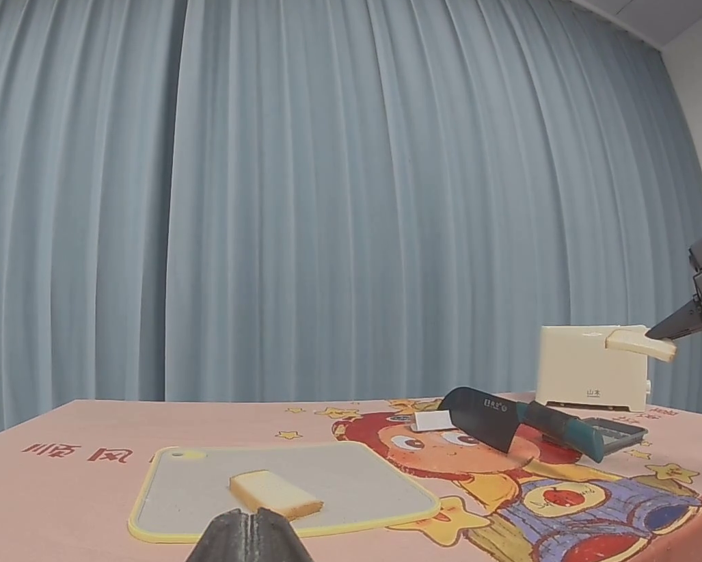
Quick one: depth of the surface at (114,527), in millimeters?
180
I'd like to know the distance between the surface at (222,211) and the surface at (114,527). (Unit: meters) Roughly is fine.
1.12
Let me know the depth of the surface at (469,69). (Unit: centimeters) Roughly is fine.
151
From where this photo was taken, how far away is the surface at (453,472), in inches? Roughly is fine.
14
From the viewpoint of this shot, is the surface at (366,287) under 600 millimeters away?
no
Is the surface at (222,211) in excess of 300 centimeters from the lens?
no
